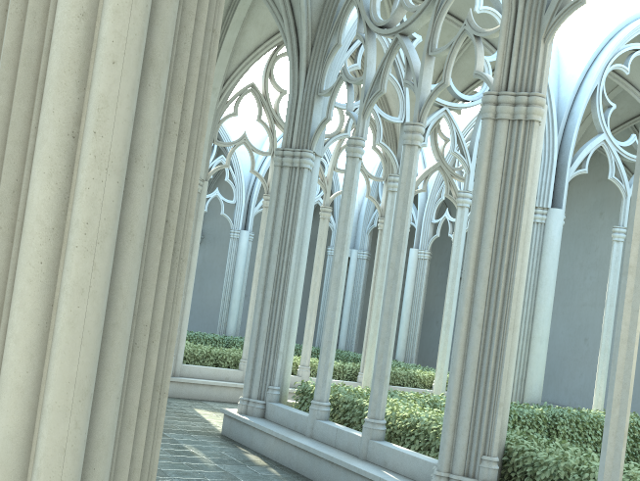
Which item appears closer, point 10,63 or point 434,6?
point 10,63

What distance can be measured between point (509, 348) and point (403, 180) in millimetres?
2576

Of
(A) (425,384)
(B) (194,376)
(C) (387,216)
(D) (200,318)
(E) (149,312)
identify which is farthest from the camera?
(D) (200,318)

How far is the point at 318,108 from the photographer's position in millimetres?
12105

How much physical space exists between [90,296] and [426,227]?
72.8 feet

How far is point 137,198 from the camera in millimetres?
2383

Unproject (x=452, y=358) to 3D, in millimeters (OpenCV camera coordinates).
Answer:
(1202, 1067, 7869)

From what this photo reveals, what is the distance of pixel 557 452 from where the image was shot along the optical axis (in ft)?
24.7

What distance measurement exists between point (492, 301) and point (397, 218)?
6.63 feet

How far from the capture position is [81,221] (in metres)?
2.23

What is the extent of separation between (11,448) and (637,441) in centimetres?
1342

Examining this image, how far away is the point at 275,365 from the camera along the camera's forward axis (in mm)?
11744

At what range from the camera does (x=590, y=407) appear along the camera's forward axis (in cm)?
2338

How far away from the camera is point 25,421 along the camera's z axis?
2.23m

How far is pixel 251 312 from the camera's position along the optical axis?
16.9 meters

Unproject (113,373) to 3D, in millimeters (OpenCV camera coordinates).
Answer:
(-565, 363, 2344)

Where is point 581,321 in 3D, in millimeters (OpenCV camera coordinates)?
(7258, 2261, 24193)

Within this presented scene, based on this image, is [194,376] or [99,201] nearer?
[99,201]

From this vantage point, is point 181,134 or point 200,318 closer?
point 181,134

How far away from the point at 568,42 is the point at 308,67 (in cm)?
625

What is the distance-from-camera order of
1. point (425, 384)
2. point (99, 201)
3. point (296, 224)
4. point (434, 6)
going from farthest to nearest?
point (425, 384)
point (296, 224)
point (434, 6)
point (99, 201)

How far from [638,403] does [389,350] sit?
14865 mm

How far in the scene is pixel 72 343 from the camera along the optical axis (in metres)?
2.21
